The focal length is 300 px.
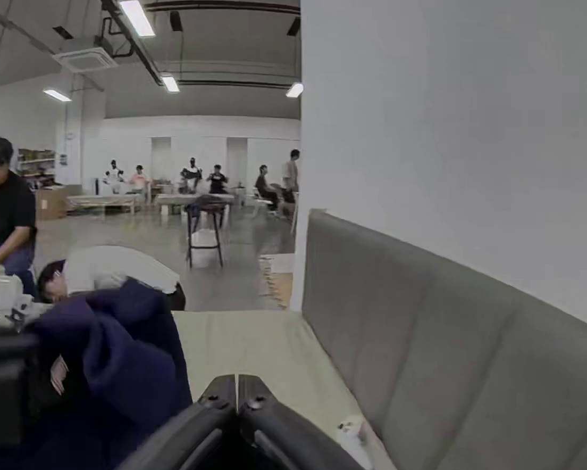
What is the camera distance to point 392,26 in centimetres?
58.8

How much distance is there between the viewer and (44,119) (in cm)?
638.9

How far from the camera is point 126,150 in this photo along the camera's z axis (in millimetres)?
7388

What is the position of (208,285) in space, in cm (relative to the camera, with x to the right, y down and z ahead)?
(-79.5, 47.4, 274.9)

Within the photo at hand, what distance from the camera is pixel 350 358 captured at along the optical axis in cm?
67.5

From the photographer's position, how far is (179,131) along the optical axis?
7713 millimetres

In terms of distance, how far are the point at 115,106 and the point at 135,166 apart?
6.417 feet

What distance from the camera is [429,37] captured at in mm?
468

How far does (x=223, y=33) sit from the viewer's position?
718.2cm

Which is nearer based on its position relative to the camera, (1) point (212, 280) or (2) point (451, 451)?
(2) point (451, 451)

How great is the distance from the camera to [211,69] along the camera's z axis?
7.827 meters

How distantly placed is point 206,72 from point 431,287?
9.203 metres

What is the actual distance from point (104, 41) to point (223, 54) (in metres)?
4.437

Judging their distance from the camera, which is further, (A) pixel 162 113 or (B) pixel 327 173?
(A) pixel 162 113

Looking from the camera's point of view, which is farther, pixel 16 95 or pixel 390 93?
pixel 16 95

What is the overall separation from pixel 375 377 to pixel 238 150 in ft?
27.069

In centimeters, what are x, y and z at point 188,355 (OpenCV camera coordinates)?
(-28.0, 33.1, 74.9)
